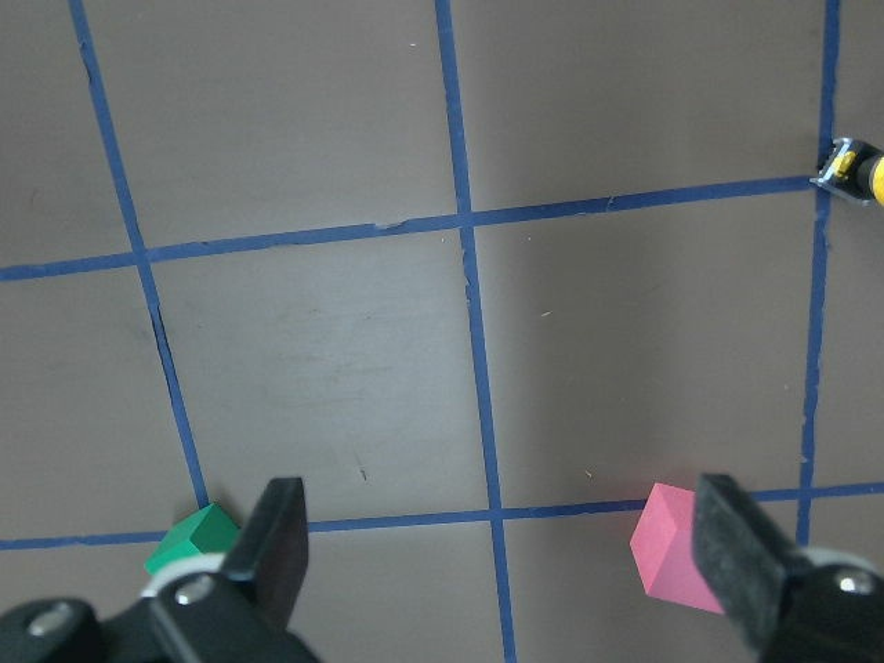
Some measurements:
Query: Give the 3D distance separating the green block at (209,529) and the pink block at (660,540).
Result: 340 millimetres
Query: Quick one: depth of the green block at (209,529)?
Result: 503 millimetres
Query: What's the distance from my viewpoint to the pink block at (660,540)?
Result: 456 millimetres
